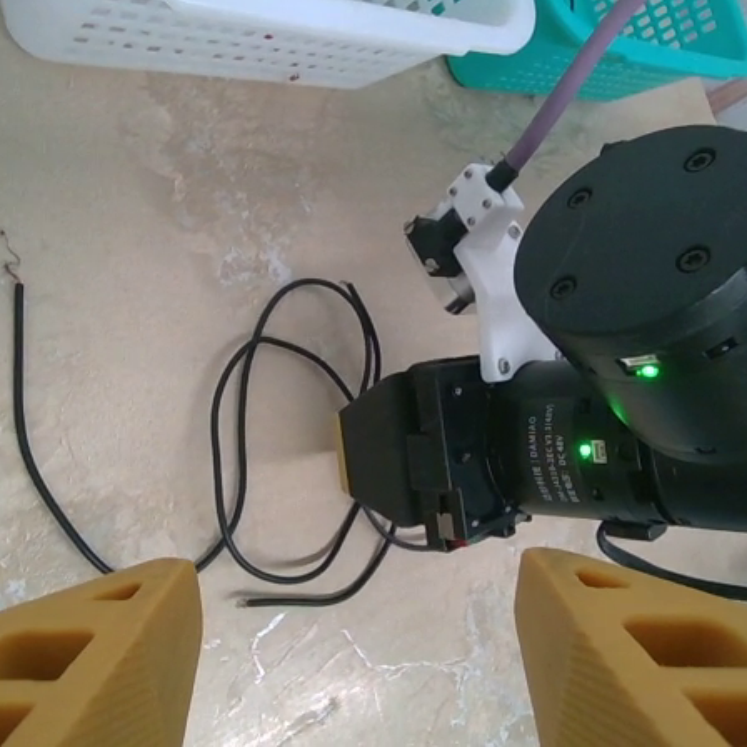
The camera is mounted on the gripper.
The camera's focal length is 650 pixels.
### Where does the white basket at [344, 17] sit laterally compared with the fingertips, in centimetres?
Left 0.3 cm.

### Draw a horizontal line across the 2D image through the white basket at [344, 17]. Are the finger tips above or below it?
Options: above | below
below

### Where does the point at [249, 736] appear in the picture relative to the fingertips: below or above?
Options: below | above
below

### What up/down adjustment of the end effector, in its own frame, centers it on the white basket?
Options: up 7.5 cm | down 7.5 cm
up 7.5 cm

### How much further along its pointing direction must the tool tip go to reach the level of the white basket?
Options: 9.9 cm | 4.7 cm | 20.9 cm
20.9 cm

